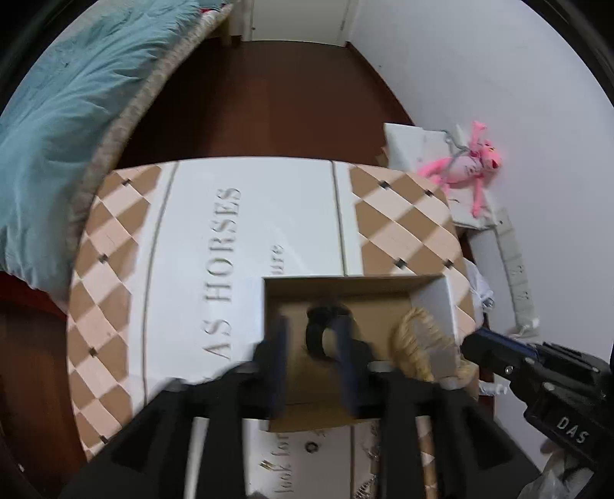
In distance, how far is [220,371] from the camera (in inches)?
8.17

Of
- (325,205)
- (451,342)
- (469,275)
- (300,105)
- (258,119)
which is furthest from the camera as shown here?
(300,105)

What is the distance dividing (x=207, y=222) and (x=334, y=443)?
291mm

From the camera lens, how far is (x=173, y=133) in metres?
0.843

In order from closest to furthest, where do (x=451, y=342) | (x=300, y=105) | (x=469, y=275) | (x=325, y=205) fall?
(x=451, y=342) → (x=325, y=205) → (x=469, y=275) → (x=300, y=105)

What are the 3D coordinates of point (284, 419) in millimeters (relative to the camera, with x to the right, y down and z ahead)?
(-20, 134, 166)

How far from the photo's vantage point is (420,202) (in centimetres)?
32.2

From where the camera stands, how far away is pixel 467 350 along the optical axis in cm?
11.8

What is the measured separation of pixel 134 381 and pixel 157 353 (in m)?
0.051

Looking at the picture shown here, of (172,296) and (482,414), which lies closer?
(482,414)

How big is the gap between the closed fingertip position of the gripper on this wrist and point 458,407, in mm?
92

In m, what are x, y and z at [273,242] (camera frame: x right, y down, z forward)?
(-0.040, -0.021, 0.263)

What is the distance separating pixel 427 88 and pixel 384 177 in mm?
980

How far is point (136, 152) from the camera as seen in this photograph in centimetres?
77.9

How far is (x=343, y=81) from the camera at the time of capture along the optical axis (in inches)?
46.93

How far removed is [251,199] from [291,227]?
62 millimetres

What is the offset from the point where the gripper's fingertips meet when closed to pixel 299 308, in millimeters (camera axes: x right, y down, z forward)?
(-9, 14, 111)

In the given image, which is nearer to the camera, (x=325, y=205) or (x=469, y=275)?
(x=325, y=205)

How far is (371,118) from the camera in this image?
3.530 feet

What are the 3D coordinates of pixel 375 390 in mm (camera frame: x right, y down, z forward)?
(24, 46, 74)

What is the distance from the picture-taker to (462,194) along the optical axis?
0.700 meters

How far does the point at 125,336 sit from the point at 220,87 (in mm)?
1381

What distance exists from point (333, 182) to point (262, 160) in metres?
0.103

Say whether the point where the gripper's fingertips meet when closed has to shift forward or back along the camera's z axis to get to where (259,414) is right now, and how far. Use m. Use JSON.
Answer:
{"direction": "back", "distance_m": 0.061}

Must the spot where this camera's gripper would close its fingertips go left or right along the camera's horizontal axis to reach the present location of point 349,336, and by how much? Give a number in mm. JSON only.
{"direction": "right", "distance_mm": 19}

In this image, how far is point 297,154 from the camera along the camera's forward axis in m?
0.893
